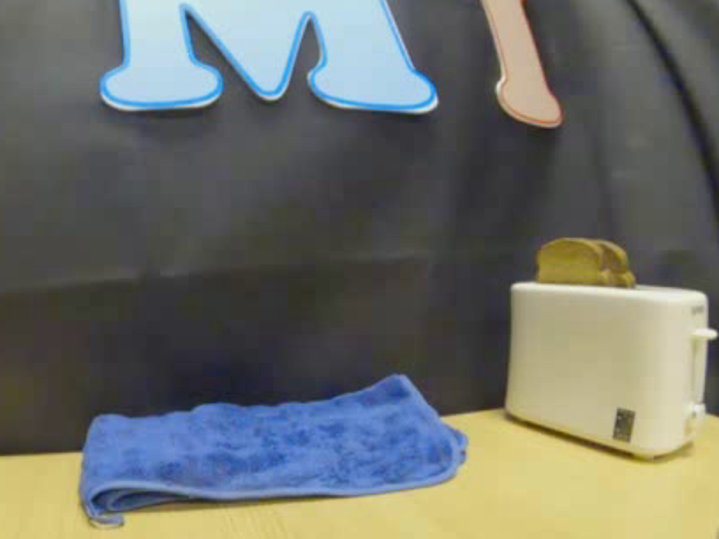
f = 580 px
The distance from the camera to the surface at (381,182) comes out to 0.642 meters.
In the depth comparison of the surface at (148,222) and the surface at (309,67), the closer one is the surface at (148,222).
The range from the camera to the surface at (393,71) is 0.663 meters.
